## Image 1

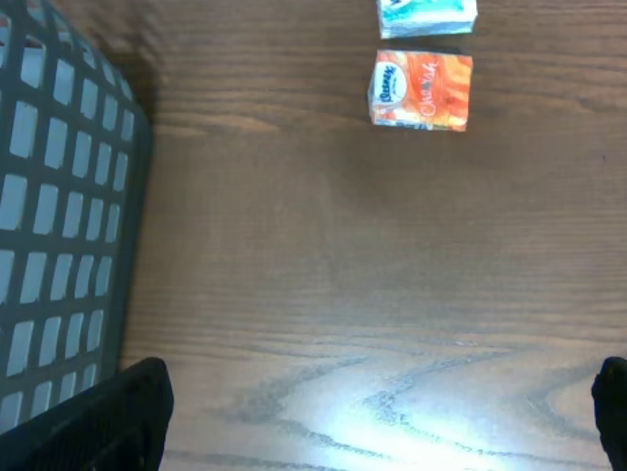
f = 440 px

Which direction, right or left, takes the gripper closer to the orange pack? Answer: right
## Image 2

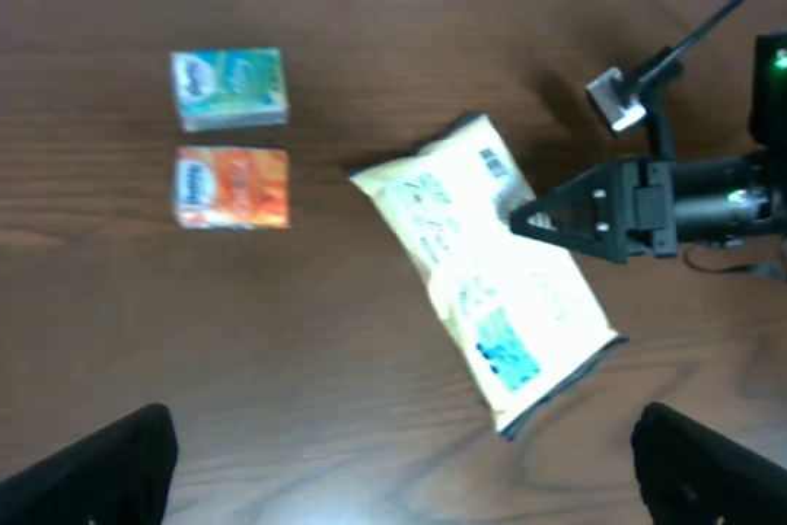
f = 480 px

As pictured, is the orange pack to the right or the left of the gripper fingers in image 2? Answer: left
